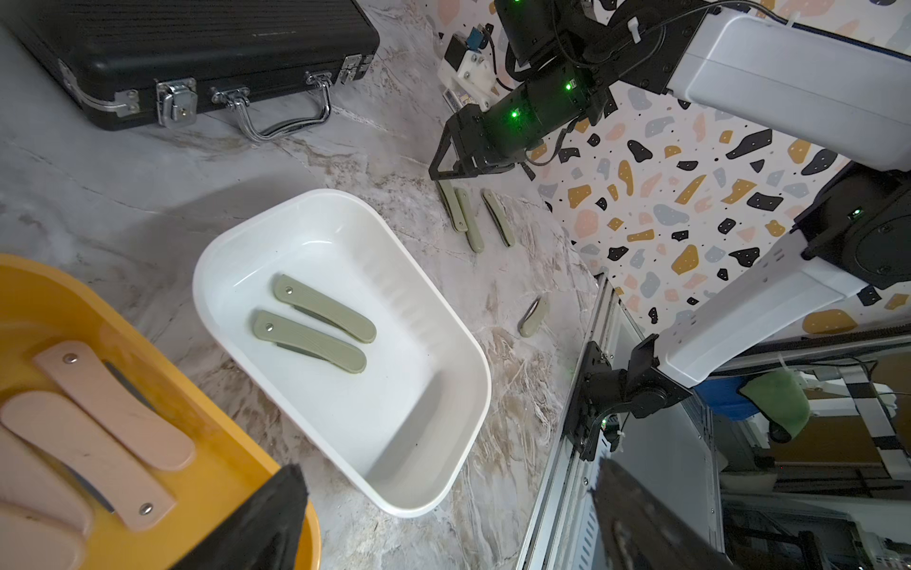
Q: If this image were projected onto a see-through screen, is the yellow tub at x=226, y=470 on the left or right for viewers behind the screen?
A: Right
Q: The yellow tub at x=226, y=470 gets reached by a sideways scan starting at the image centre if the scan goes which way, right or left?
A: Left
